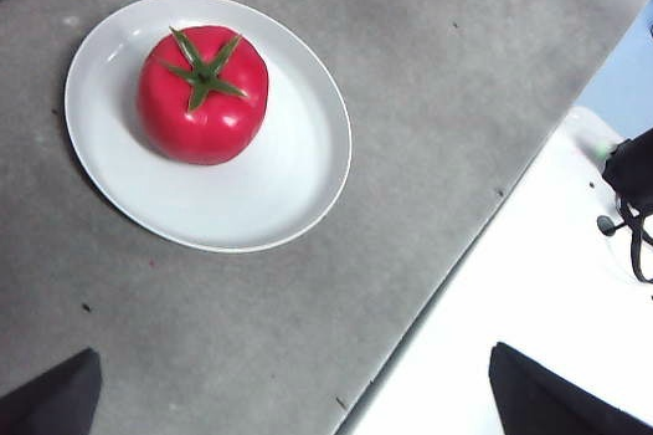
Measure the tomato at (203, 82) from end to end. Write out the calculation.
Physical size ≈ 8.4 cm
Edges: (194, 163), (210, 26)
Apparent size = √((210 - 194)² + (163 - 26)²) = 138 px
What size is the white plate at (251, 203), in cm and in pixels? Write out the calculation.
Physical size ≈ 18.9 cm
Edges: (75, 56), (340, 189)
Apparent size = √((340 - 75)² + (189 - 56)²) = 297 px
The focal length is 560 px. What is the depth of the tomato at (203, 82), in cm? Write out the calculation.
Distance from the camera = focal length · physical size / apparent size = 560 · 8.4 / 138 = 34.1 cm
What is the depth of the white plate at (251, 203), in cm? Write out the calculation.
Distance from the camera = focal length · physical size / apparent size = 560 · 18.9 / 297 = 35.6 cm
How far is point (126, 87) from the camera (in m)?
0.366
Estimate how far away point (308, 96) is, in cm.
41.5
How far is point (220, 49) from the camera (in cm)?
33.7
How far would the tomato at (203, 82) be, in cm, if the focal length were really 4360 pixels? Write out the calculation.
Distance from the camera = focal length · physical size / apparent size = 4360 · 8.4 / 138 = 265.4 cm
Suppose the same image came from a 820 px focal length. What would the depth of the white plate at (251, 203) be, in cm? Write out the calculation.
Distance from the camera = focal length · physical size / apparent size = 820 · 18.9 / 297 = 52.2 cm
